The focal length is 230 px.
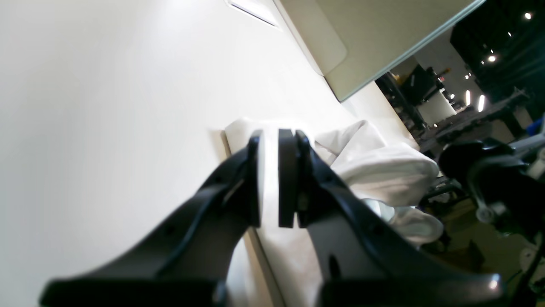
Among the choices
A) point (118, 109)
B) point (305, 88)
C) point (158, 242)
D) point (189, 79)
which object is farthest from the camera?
point (305, 88)

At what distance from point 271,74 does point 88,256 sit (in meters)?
0.392

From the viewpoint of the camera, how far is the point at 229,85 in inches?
13.19

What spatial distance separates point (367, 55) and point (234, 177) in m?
0.700

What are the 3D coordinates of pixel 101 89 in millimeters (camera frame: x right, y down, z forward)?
(-158, -60, 207)

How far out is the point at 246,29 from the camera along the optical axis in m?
0.465

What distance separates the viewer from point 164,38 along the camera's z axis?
29.1 cm

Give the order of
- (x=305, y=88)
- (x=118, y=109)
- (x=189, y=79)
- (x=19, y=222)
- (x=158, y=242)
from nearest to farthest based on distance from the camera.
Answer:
(x=158, y=242)
(x=19, y=222)
(x=118, y=109)
(x=189, y=79)
(x=305, y=88)

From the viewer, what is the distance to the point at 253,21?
1.683ft

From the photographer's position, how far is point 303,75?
0.588m

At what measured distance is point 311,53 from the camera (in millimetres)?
758

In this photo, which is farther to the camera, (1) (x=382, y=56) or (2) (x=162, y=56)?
(1) (x=382, y=56)

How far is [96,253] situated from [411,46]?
2.379 feet

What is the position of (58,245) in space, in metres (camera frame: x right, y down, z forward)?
(-0.136, 0.056, 0.142)

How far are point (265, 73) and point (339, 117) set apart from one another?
0.888 feet

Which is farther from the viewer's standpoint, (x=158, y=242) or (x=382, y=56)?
(x=382, y=56)

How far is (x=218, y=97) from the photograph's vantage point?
0.306 metres

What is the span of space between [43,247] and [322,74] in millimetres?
745

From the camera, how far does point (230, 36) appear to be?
0.404 metres

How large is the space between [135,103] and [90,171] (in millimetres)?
81

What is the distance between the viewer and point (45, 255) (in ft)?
0.446

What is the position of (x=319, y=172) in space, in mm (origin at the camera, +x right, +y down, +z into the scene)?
(16, 7, 89)
